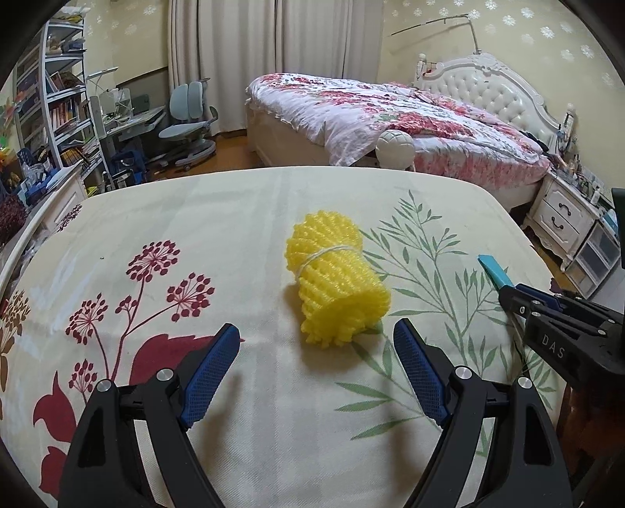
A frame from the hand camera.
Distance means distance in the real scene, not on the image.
(1) For the log: distance between the point at (384,73) and the point at (246,192)?
Solution: 3334 millimeters
(2) How far is the point at (246,192) from where the picture was taken?
Solution: 255 millimeters
(3) At what distance from the camera does the point at (425,436) appear?
Solution: 94 millimeters
(4) Along the viewing direction, how far away is the point at (388,195)?
Solution: 258 millimeters
(5) The point at (384,73) — depth?
Solution: 2325 millimeters
(6) Let me know the depth of the point at (272,100).
Solution: 969 millimeters
